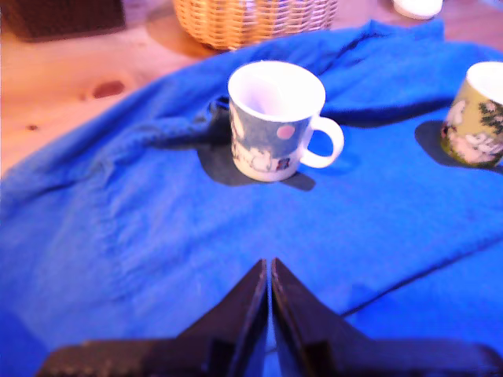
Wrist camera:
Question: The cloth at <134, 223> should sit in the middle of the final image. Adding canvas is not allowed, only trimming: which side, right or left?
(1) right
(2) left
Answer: (1)

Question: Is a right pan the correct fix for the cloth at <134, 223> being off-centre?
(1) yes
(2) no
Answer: (2)

